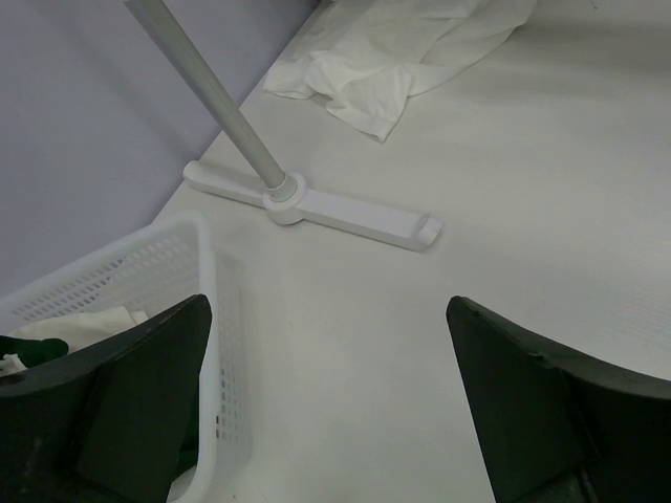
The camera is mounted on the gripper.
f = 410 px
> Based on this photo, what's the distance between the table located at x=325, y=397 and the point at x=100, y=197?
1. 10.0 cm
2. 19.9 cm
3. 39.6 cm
3.
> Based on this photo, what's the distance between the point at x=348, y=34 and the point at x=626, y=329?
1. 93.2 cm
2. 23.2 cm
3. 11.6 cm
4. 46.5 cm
4.
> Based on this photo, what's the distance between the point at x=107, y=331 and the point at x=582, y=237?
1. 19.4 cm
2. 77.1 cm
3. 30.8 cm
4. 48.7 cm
4.
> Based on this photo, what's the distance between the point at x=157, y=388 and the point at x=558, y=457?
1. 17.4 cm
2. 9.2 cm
2.
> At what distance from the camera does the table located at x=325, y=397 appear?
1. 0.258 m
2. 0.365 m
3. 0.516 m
2.
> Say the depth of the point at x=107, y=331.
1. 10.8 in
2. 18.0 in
2.
